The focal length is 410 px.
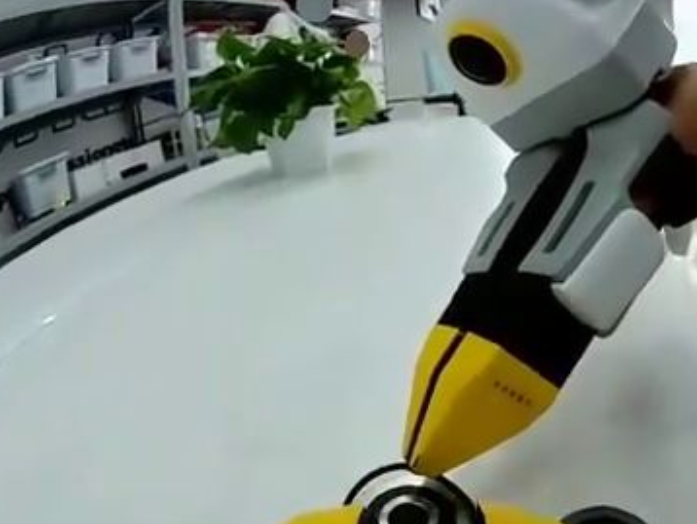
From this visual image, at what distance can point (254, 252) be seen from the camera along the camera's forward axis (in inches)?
16.79

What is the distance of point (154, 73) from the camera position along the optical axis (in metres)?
2.009

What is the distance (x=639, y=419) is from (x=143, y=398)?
10.95 inches

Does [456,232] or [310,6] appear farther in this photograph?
[310,6]

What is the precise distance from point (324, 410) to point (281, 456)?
0.034m

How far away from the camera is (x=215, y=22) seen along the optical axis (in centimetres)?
287.9

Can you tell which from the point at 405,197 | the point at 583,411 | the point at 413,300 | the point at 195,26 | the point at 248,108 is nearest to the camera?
the point at 583,411

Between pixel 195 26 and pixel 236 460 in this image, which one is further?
pixel 195 26

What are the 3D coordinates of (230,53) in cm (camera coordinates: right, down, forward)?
(-24.9, -41.0, 72.0)

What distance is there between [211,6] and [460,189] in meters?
2.838

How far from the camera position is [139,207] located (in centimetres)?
87.8

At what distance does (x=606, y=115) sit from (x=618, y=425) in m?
0.135

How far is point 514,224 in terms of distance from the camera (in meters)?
0.138

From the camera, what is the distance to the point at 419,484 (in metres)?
0.125

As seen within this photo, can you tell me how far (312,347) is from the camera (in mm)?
248

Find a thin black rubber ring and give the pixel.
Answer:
(374, 480)

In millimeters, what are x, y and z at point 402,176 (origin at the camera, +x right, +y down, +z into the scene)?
(82, -138, 650)

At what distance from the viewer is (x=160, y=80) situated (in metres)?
2.070
